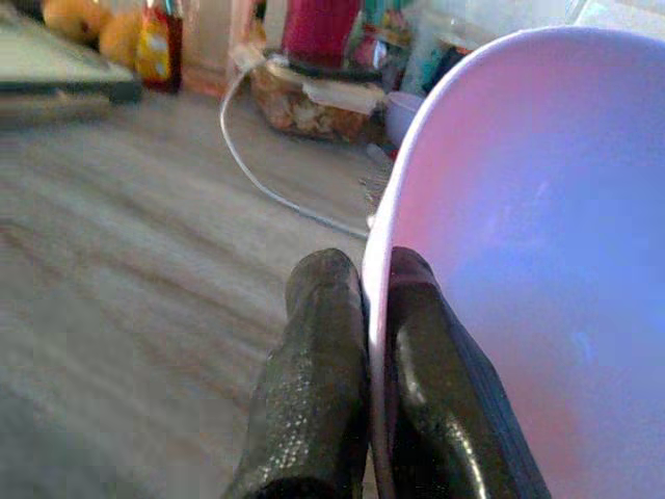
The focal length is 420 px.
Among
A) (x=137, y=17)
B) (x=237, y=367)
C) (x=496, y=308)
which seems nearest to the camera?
(x=496, y=308)

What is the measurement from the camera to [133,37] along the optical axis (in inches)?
18.05

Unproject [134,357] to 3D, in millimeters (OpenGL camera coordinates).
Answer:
(-82, -46, -171)

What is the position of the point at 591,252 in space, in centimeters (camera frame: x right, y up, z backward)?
(8.8, -0.3, -14.2)

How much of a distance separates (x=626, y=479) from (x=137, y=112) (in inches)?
17.34

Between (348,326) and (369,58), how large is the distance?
0.57 meters

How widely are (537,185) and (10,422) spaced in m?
0.19

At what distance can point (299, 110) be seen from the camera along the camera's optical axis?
17.83 inches

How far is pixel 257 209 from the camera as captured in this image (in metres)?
0.32

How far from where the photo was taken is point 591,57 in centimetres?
10.6

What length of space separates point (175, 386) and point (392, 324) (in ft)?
0.42

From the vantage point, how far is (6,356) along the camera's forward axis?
0.16 m

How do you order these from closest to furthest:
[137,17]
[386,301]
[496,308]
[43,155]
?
[386,301] < [496,308] < [43,155] < [137,17]

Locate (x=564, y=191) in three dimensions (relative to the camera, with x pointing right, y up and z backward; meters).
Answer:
(0.076, 0.017, -0.137)

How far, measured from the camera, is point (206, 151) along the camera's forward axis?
0.38 m

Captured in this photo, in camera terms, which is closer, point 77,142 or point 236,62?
point 77,142

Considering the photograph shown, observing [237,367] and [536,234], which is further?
[237,367]

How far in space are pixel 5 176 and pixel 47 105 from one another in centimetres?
9.8

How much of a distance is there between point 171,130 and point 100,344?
0.898ft

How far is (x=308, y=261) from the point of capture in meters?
0.08

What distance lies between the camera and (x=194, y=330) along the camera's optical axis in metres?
0.19

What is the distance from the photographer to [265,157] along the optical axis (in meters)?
0.40
